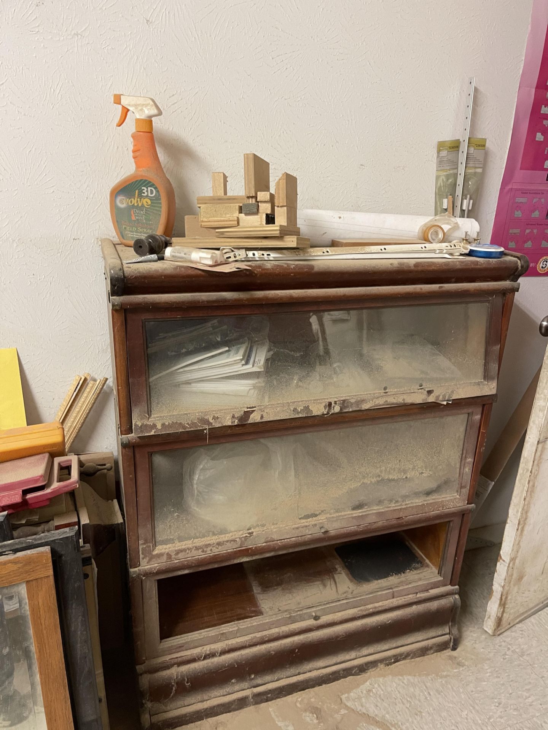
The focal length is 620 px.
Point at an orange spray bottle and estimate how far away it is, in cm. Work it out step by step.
Location: (145, 182)
Edge pixels: (139, 96), (142, 237)
Span in pixels = √((142 − 139)² + (237 − 96)²) = 141 px
Actual span ≈ 30.6 cm
Distance from the camera = focal length × actual span / span in pixels = 620 × 30.6 / 141 = 134.6 cm
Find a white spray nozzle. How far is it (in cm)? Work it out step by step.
Location: (137, 107)
Edge pixels: (114, 102), (161, 109)
Span in pixels = √((161 − 114)² + (109 − 102)²) = 48 px
Actual span ≈ 10.1 cm
Distance from the camera = focal length × actual span / span in pixels = 620 × 10.1 / 48 = 130.5 cm
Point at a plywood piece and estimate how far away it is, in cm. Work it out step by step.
Location: (243, 242)
Edge pixels: (172, 242), (309, 242)
Span in pixels = 309 − 172 = 137 px
Actual span ≈ 27.2 cm
Distance from the camera = focal length × actual span / span in pixels = 620 × 27.2 / 137 = 123.1 cm
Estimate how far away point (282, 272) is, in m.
1.187
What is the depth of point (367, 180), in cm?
163.4
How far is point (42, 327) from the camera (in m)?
1.486
